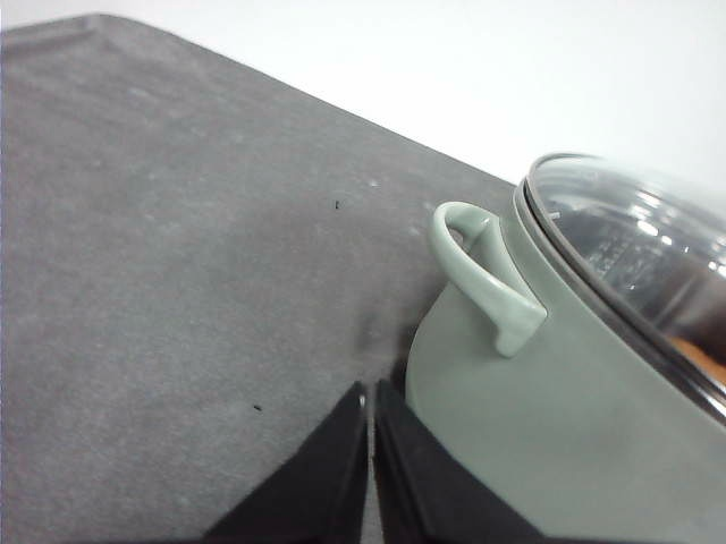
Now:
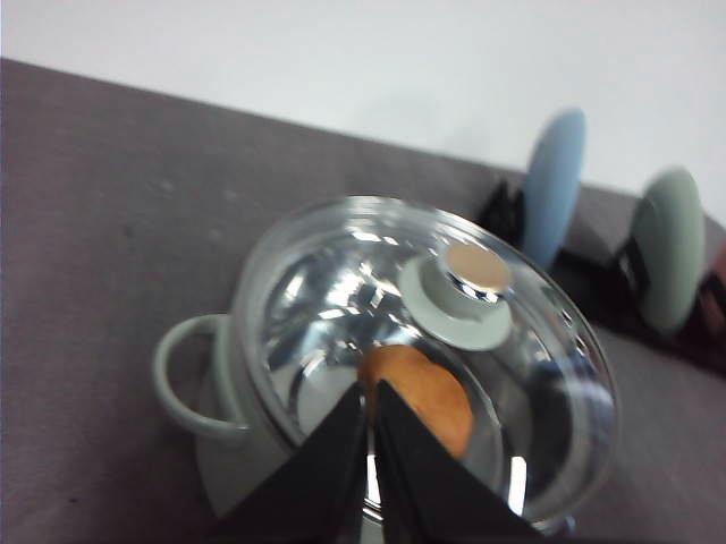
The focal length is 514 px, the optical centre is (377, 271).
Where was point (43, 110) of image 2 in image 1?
[275, 106]
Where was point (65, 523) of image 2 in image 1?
[246, 428]
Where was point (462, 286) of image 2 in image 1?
out of view
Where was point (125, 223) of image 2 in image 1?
[334, 198]
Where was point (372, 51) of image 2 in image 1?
[584, 114]
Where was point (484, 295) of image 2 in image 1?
out of view
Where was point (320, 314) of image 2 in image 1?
hidden
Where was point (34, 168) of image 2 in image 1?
[263, 139]
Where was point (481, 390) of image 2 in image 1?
out of view
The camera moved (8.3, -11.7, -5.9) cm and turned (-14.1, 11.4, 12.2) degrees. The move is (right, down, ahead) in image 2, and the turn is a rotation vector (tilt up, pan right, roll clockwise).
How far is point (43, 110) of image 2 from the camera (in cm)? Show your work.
Match in image 1: (275, 106)
Lens distortion: small
Corrected for the turn = (275, 106) rotated by (14.1, -11.4, -12.2) degrees = (88, -23)
Shift in y = -23 − 110 = -133 px
Pixels from centre = -23 − 271 = -294 px
Depth = (focal length × move down − pixels from centre × move ahead) ÷ shift = (514 × (-11.7) − (-294) × (-5.9)) ÷ (-133) = (-6013.8 − 1734.6) ÷ (-133) = -7748.4 ÷ (-133) = 58.3 cm
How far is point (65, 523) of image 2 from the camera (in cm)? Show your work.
Match in image 1: (246, 428)
Lens distortion: small
Corrected for the turn = (246, 428) rotated by (14.1, -11.4, -12.2) degrees = (165, 338)
Shift in y = 338 − 523 = -185 px
Pixels from centre = 338 − 271 = 67 px
Depth = (focal length × move down − pixels from centre × move ahead) ÷ shift = (514 × (-11.7) − 67 × (-5.9)) ÷ (-185) = (-6013.8 − (-395.3)) ÷ (-185) = -5618.5 ÷ (-185) = 30.4 cm
